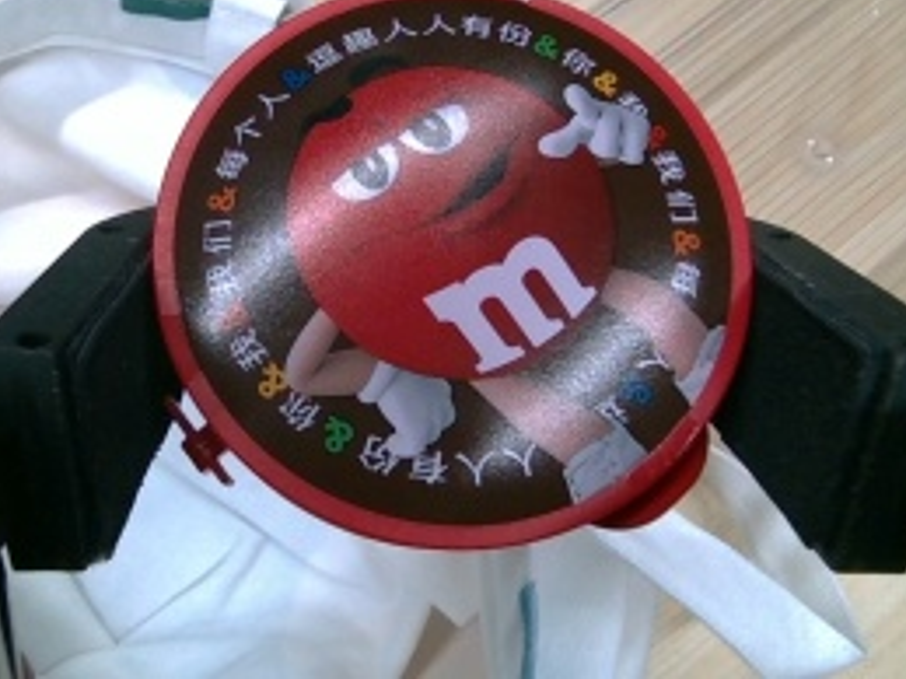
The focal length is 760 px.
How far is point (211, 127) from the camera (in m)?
0.090
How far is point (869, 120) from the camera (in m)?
0.324
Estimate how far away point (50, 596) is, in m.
0.266
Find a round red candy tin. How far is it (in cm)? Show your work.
Position in the image: (453, 250)
Edge pixels: (155, 262), (750, 262)
Apparent size = 750 − 155 = 595 px
True size ≈ 6.8 cm
Depth = focal length × true size ÷ apparent size = 760 × 6.8 ÷ 595 = 8.7 cm
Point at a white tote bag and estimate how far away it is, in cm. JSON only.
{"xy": [22, 106], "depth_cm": 29.0}
